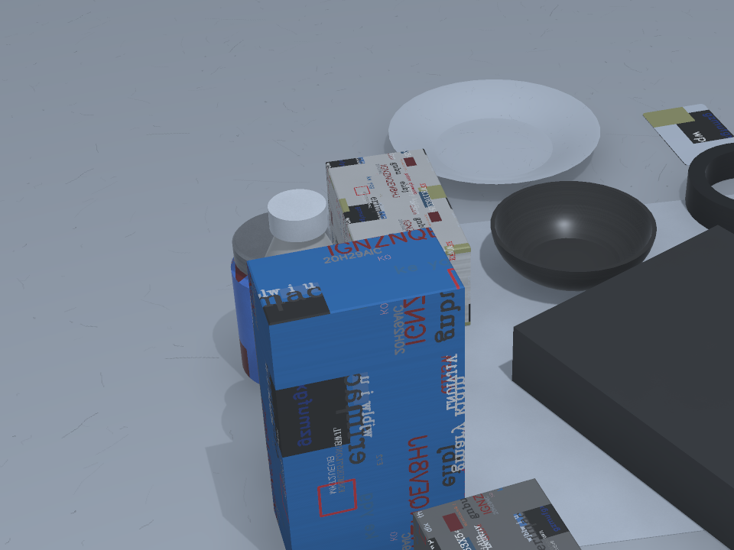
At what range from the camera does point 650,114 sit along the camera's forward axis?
112.7cm

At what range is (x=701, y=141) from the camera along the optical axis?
3.569 feet

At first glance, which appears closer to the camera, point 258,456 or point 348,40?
point 258,456

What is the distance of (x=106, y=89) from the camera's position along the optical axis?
47.31 inches

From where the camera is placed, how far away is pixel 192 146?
1.12 meters

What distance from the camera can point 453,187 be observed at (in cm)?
104.9

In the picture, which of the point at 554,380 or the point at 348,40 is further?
the point at 348,40

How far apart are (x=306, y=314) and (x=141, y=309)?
32.4 centimetres

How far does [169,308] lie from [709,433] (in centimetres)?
37.6

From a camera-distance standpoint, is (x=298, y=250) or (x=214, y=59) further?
(x=214, y=59)

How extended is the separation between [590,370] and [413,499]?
0.14 metres

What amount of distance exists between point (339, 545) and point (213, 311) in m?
0.25

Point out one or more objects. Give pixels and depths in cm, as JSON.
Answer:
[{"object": "box", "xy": [361, 387], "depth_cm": 67.1}, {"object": "plate", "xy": [496, 131], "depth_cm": 110.8}]

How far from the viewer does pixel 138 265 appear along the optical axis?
3.221ft

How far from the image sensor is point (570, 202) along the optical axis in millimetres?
985

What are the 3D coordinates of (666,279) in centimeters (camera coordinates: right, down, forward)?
(18.7, 0.3, 86.7)

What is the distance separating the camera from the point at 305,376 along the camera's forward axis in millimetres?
657

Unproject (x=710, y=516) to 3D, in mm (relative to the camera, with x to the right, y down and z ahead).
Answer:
(184, 130, 744)
